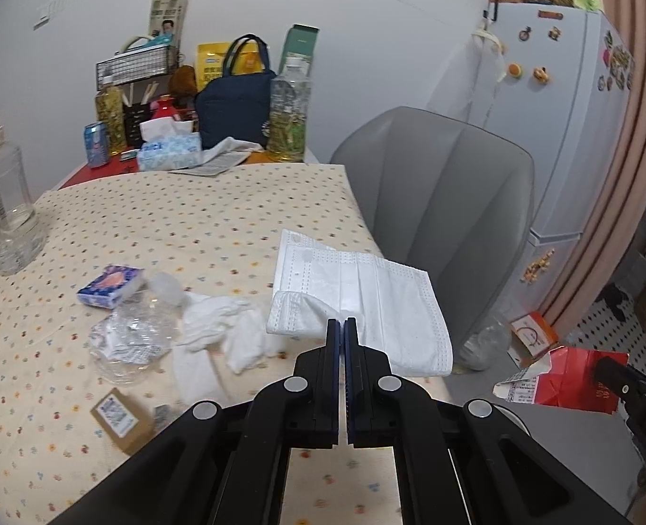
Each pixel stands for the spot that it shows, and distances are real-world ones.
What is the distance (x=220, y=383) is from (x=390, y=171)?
582 millimetres

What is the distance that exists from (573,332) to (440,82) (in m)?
1.560

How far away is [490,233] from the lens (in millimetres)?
475

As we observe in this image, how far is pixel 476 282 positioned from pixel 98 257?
615 millimetres

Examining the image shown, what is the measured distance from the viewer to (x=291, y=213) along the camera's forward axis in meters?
0.430

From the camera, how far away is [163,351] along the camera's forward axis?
0.712 feet

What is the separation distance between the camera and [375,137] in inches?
25.05

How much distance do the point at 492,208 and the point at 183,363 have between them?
1.791 feet

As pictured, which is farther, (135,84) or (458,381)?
(458,381)

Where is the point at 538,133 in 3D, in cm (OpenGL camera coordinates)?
(73.3, 43.8, -72.3)

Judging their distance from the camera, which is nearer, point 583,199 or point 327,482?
point 327,482

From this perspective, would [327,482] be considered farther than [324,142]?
No

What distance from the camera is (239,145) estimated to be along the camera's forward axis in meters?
0.623

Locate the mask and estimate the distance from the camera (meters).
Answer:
(363, 301), 0.150 meters

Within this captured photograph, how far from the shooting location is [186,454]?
0.167ft

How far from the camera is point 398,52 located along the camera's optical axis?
85.3 cm

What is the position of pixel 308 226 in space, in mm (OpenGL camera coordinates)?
(-21, 50, -405)

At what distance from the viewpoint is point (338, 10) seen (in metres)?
0.721
